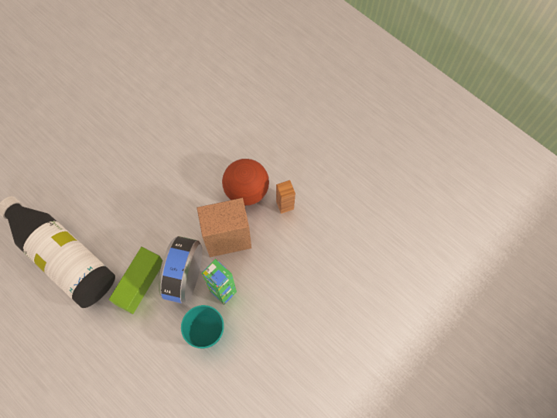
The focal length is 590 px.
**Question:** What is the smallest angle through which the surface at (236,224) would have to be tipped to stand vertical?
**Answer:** 89°

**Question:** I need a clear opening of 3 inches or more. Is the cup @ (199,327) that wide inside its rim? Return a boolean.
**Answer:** false

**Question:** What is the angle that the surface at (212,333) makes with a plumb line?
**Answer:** 90°

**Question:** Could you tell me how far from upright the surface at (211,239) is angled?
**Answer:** 0°

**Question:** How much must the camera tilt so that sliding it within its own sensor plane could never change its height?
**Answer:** 21°

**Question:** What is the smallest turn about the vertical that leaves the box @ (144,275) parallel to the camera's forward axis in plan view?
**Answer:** 26°

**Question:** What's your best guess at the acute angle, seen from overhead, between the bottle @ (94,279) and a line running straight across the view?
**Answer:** 41°

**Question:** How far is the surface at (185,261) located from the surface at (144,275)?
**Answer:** 3 inches

